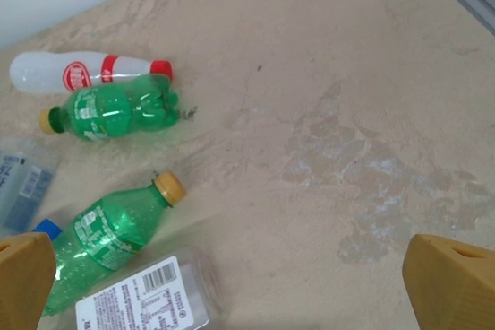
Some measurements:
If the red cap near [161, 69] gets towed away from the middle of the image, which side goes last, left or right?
Right.
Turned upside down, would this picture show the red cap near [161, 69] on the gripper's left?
No.
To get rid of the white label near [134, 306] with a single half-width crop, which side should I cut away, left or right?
Left.
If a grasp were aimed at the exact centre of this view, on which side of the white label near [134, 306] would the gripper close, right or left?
Right.
